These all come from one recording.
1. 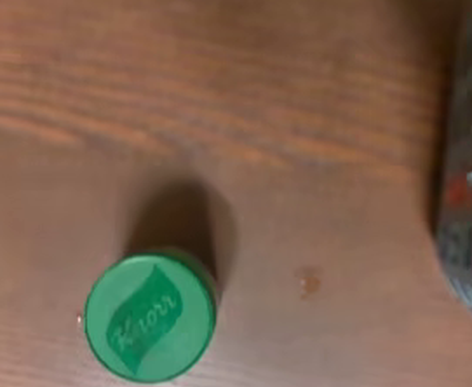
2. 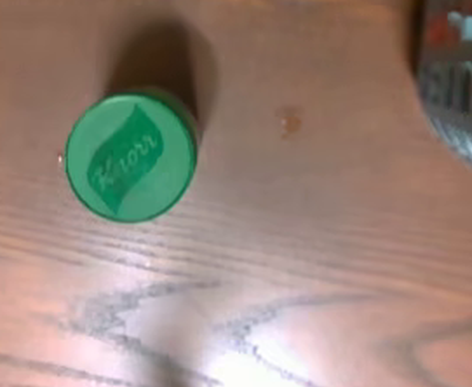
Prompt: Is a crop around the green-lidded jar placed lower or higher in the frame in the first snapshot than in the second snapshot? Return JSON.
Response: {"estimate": "lower"}

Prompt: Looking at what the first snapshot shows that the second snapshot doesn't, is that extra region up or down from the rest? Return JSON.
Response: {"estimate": "up"}

